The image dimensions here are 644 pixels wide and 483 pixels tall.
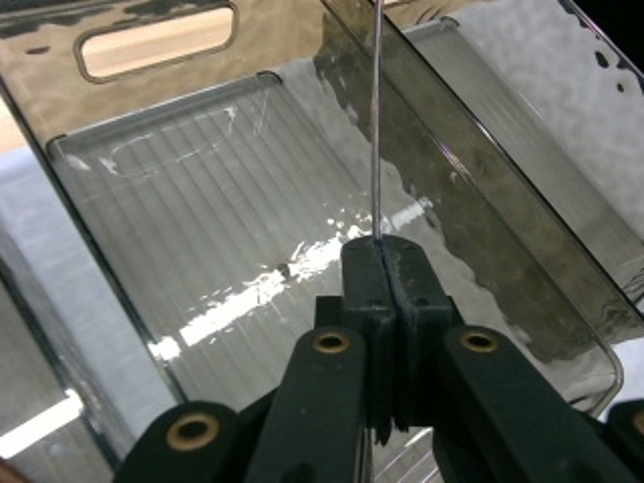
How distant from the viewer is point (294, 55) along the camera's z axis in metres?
0.296

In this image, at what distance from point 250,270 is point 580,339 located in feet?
0.534

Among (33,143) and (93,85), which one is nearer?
(33,143)

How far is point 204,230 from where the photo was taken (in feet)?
0.790

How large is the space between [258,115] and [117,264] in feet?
0.412

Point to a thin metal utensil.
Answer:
[377, 129]

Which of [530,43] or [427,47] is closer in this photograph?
[530,43]

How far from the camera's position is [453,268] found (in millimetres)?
254

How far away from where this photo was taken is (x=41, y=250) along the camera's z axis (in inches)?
8.52

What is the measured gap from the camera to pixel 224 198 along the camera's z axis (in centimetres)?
25.2

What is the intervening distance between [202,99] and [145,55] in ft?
0.157

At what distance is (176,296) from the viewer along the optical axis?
0.222 m

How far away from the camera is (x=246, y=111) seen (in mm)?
281

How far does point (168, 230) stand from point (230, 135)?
0.073 m

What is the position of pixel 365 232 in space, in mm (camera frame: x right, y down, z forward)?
(26, -5, 264)

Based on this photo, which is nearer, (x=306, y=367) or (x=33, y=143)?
(x=306, y=367)

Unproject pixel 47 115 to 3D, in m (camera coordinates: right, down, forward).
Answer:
(-0.139, -0.064, 0.226)

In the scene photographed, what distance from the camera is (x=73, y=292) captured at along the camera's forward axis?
0.212 meters
